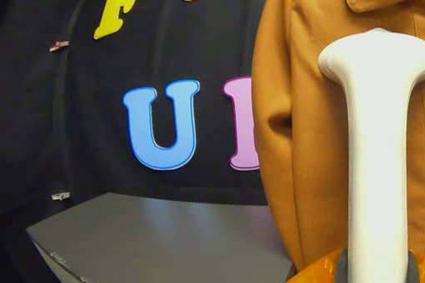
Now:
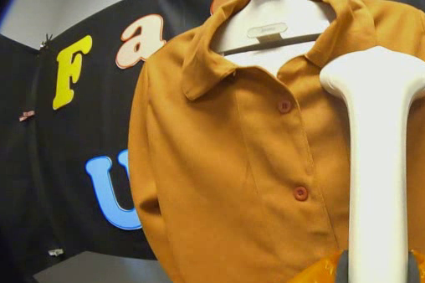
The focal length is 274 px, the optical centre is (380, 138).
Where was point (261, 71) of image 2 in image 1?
out of view
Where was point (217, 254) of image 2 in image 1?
hidden
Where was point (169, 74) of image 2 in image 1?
out of view
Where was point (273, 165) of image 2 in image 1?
out of view
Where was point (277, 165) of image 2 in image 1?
out of view
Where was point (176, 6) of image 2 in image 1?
out of view
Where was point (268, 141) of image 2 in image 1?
out of view
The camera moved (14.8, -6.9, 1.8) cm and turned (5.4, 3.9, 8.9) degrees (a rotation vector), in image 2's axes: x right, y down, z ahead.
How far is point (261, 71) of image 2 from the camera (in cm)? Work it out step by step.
Match in image 1: out of view, so can't triangulate
Depth by eye ≈ 25.0 cm
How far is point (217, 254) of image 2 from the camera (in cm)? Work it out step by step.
Match in image 1: hidden, so can't triangulate
Depth by eye ≈ 23.8 cm
